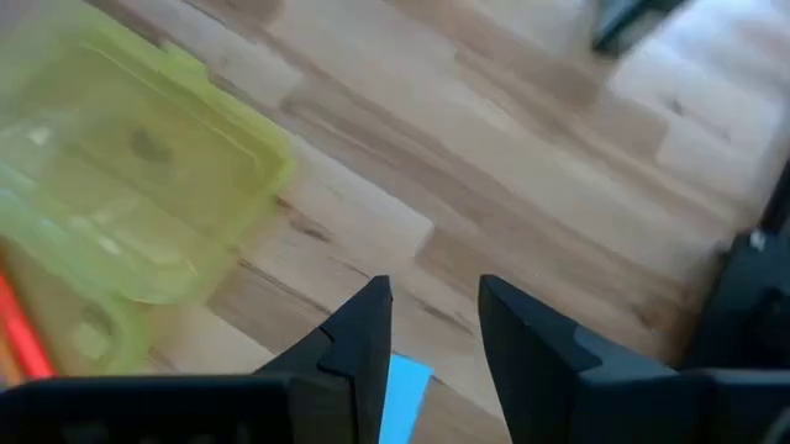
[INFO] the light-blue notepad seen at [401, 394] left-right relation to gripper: left
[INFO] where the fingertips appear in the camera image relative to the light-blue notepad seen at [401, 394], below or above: above
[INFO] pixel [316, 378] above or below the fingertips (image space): below
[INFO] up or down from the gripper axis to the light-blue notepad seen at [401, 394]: down
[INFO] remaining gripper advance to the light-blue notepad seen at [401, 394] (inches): 4.2
